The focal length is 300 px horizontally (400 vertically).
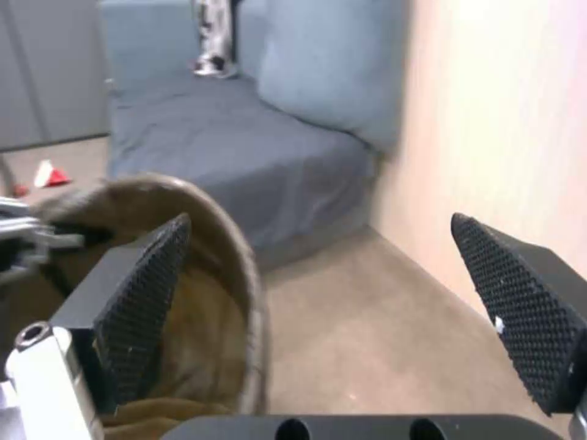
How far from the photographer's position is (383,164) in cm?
102.9

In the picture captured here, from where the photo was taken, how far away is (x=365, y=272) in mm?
973

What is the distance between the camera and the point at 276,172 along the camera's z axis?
0.827 m

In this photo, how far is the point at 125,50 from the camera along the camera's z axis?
1.685 meters

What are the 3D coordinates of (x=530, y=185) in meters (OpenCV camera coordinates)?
(0.505, -0.061, 0.640)

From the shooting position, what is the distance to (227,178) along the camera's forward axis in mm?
771

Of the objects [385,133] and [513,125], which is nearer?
[513,125]

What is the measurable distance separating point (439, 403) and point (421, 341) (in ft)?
0.460

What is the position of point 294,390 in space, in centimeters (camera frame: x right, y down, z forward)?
(-0.1, 28.8, 68.8)

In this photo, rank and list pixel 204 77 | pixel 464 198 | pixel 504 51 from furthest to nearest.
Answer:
pixel 204 77 > pixel 464 198 > pixel 504 51

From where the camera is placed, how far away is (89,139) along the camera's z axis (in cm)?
186.7

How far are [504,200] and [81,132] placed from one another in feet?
7.140

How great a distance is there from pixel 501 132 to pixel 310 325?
1.893 ft

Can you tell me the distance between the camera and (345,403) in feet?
2.184

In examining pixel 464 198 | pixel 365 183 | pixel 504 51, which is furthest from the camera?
pixel 365 183

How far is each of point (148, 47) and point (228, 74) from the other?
54.2cm

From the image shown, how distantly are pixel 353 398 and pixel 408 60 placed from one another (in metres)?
0.692

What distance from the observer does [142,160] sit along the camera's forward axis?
2.619 ft

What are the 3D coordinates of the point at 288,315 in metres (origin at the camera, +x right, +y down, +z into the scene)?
(-0.018, 0.196, 0.849)

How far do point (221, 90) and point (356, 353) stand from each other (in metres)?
1.041

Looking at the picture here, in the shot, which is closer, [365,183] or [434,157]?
[434,157]

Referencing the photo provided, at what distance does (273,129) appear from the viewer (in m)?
0.997
